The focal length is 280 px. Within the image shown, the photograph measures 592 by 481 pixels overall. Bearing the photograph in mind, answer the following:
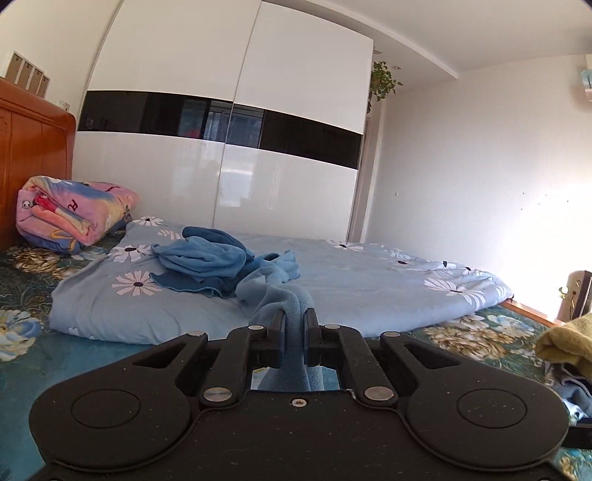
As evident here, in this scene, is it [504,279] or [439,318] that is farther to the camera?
[504,279]

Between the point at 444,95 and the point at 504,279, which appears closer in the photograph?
the point at 504,279

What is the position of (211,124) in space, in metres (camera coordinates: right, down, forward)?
(-0.589, -0.806, 1.621)

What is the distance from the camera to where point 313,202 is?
2.020 metres

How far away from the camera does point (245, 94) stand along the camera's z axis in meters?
1.649

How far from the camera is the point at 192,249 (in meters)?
0.639

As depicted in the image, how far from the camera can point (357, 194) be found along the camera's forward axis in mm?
3847

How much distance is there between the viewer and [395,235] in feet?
10.610

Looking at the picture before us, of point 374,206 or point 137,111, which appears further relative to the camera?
point 374,206

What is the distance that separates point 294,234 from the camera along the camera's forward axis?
201.7 cm

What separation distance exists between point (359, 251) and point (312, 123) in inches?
40.42

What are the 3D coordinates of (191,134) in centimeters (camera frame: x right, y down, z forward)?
(-71.1, -72.7, 158.9)

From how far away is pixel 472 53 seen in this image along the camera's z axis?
5.928ft

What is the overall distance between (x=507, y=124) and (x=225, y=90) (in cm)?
237.4

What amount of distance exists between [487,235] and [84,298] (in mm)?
2648

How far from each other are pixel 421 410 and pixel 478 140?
2864mm

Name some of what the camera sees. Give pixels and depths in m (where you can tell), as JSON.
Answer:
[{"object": "light blue cloth", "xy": [266, 285]}, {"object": "pale flowery quilt", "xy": [370, 281], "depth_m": 0.851}]

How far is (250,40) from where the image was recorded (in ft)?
5.072
